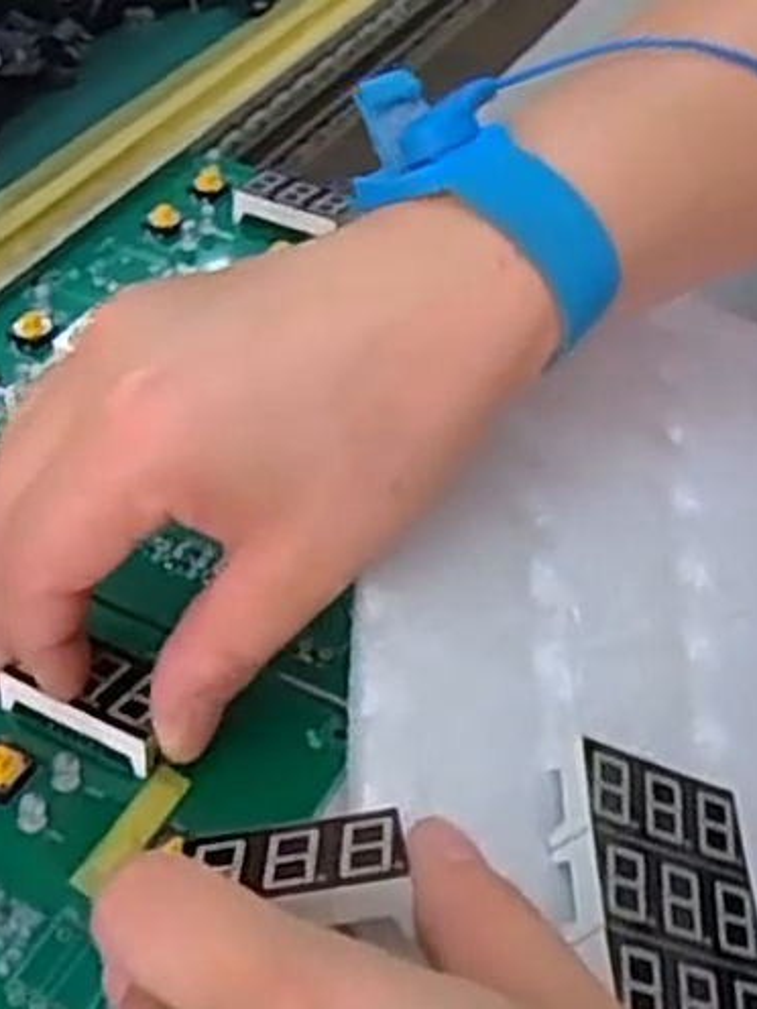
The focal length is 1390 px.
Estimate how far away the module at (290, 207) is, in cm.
45.9
